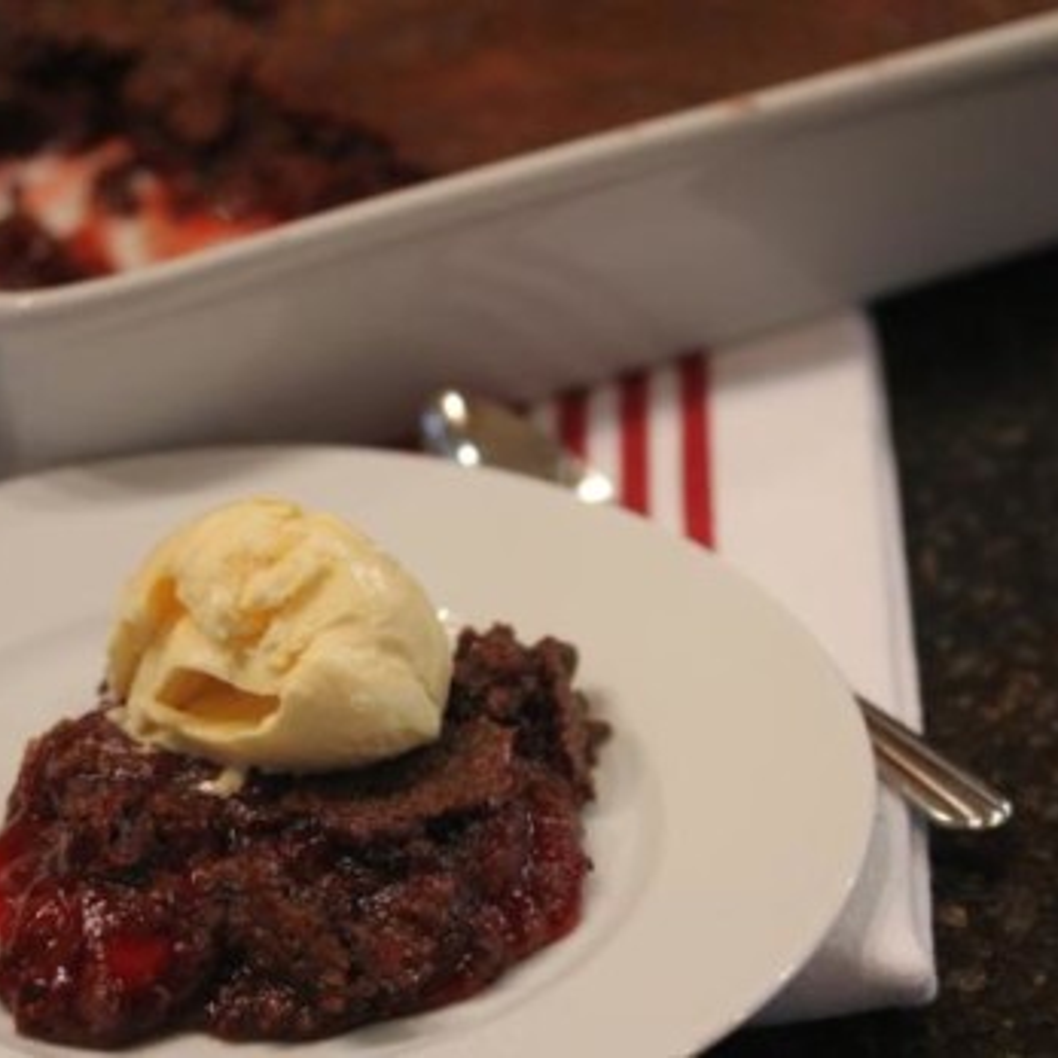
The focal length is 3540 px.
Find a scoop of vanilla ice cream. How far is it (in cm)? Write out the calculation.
Position in the image: (278, 644)
Edge pixels: (117, 623), (449, 666)
Size in the image = √((449 − 117)² + (666 − 623)²) = 335 px
Physical size ≈ 6.4 cm
Depth = focal length × physical size ÷ size in the image = 3540 × 6.4 ÷ 335 = 67.6 cm
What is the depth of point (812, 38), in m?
0.861
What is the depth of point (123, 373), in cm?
77.9
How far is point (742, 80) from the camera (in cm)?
84.8
